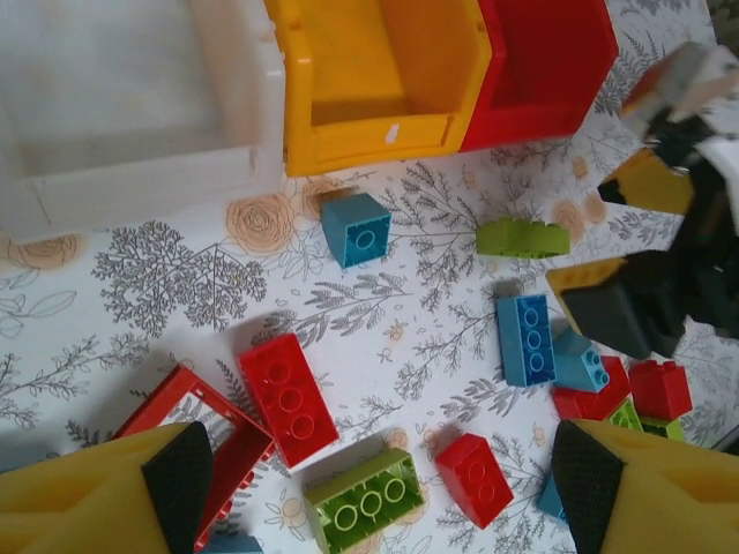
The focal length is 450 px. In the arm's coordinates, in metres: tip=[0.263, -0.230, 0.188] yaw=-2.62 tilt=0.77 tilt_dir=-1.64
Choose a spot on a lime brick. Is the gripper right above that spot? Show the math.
Lime brick: at (364, 500)
Going straight down, the gripper lands at: (231, 387)
Offset right in the picture ≈ 0.073 m
Offset up in the picture ≈ -0.065 m
Picture right, in the arm's axes = (cos(yaw), sin(yaw)) = (cos(-2.62), sin(-2.62)) = (-0.867, -0.498)
Picture up, in the arm's axes = (-sin(yaw), cos(yaw)) = (0.498, -0.867)
Move = offset right · picture right + offset up · picture up = 0.073 · (-0.867, -0.498) + (-0.065) · (0.498, -0.867) = (-0.096, 0.020) m
Goal = tip + move = (0.263, -0.230) + (-0.096, 0.020) = (0.167, -0.210) m
Distance to move = √((-0.096)² + 0.020²) = 0.098 m
Lined up (within 0.02 m)? 0.098 ≥ 0.02, so no
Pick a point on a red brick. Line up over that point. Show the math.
Red brick: at (289, 399)
Going straight down, the gripper lands at: (231, 387)
Offset right in the picture ≈ 0.026 m
Offset up in the picture ≈ -0.006 m
Picture right, in the arm's axes = (cos(yaw), sin(yaw)) = (cos(-2.62), sin(-2.62)) = (-0.867, -0.498)
Picture up, in the arm's axes = (-sin(yaw), cos(yaw)) = (0.498, -0.867)
Move = offset right · picture right + offset up · picture up = 0.026 · (-0.867, -0.498) + (-0.006) · (0.498, -0.867) = (-0.026, -0.008) m
Goal = tip + move = (0.263, -0.230) + (-0.026, -0.008) = (0.237, -0.238) m
Distance to move = √((-0.026)² + (-0.008)²) = 0.027 m
Lined up before moving (within 0.02 m)? 0.027 ≥ 0.02, so no
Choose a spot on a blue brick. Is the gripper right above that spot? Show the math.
Blue brick: at (524, 336)
Going straight down, the gripper lands at: (231, 387)
Offset right in the picture ≈ 0.197 m
Offset up in the picture ≈ 0.028 m
Picture right, in the arm's axes = (cos(yaw), sin(yaw)) = (cos(-2.62), sin(-2.62)) = (-0.867, -0.498)
Picture up, in the arm's axes = (-sin(yaw), cos(yaw)) = (0.498, -0.867)
Move = offset right · picture right + offset up · picture up = 0.197 · (-0.867, -0.498) + 0.028 · (0.498, -0.867) = (-0.157, -0.122) m
Goal = tip + move = (0.263, -0.230) + (-0.157, -0.122) = (0.106, -0.352) m
Distance to move = √((-0.157)² + (-0.122)²) = 0.199 m
Lined up (within 0.02 m)? 0.199 ≥ 0.02, so no
